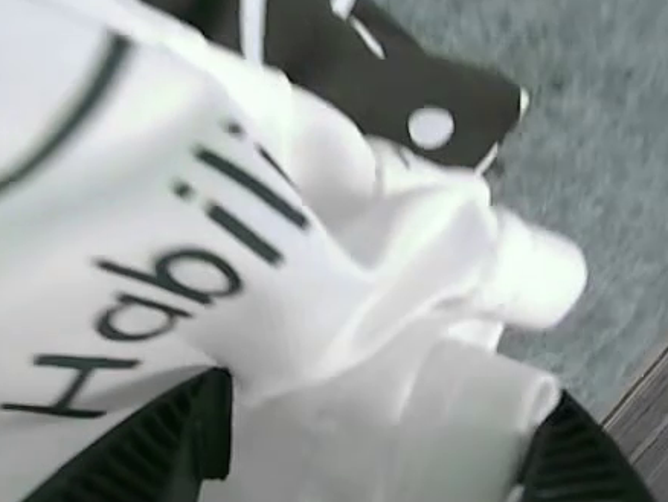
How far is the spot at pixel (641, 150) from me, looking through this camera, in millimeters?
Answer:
approximately 205 mm
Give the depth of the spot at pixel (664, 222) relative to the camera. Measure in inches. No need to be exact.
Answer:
approximately 8 in
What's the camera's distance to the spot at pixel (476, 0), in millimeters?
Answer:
approximately 185 mm
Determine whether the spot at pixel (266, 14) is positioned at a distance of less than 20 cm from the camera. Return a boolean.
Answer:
true
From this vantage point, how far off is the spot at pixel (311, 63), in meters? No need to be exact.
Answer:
approximately 0.15 m
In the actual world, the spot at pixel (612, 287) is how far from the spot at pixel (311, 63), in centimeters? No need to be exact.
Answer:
approximately 12 cm
